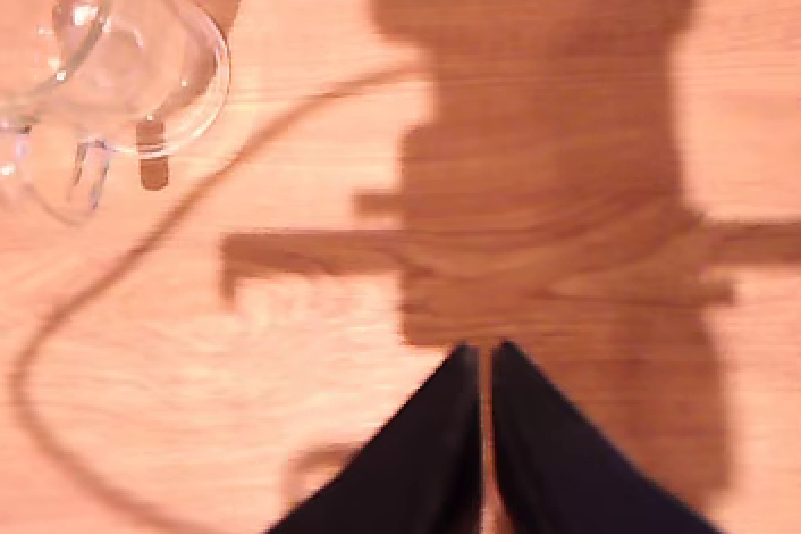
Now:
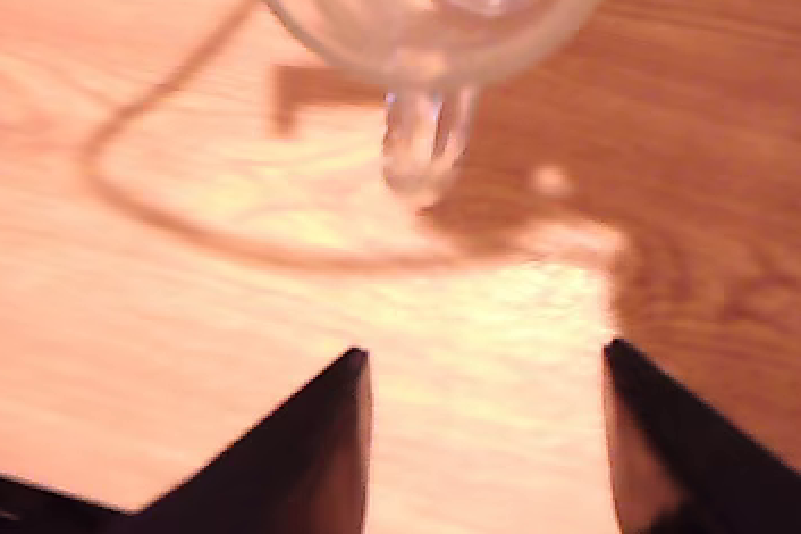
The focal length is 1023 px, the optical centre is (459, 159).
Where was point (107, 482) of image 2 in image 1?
out of view
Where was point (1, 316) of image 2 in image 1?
out of view
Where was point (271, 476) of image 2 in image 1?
on the gripper
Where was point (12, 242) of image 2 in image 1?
out of view
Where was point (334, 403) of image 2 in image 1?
on the gripper
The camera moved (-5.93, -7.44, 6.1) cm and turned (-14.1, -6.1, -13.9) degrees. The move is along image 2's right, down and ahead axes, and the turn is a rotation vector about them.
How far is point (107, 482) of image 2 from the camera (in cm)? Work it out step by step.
Match in image 1: out of view, so can't triangulate
Estimated depth ≈ 29.7 cm
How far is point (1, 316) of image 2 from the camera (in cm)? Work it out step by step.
Match in image 1: out of view, so can't triangulate
Estimated depth ≈ 29.7 cm
